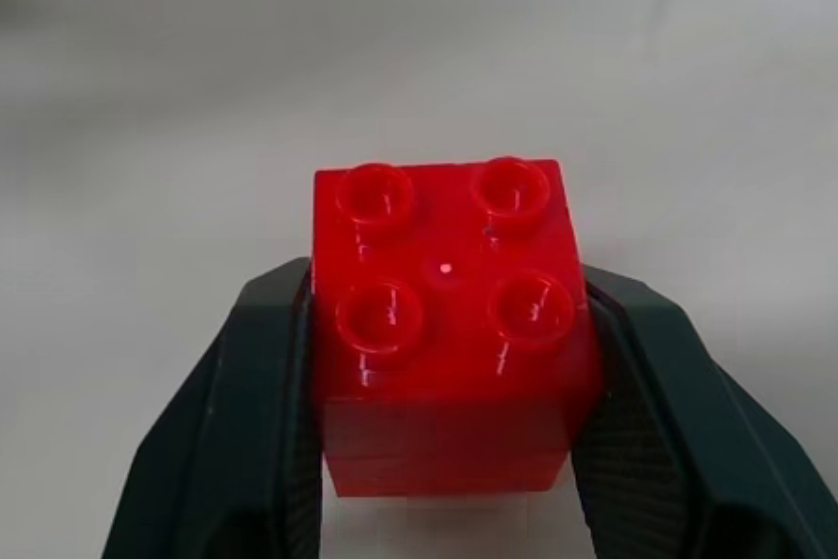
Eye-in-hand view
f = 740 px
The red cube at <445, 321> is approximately 29 mm in width.
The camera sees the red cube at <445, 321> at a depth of 77 mm.
